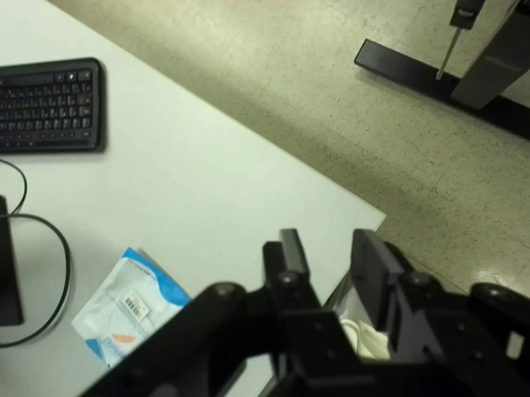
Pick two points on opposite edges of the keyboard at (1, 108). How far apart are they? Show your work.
Real size ≈ 15.8 cm
Edges: (1, 66), (3, 154)
Apparent size = √((3 − 1)² + (154 − 66)²) = 88 px
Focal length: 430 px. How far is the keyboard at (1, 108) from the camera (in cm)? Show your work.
Depth = focal length × real size ÷ apparent size = 430 × 15.8 ÷ 88 = 77.2 cm
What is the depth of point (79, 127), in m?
0.73
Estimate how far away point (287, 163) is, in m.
0.64
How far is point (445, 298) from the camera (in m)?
0.12
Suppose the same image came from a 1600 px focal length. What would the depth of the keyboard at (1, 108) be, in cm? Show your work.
Depth = focal length × real size ÷ apparent size = 1600 × 15.8 ÷ 88 = 287.3 cm
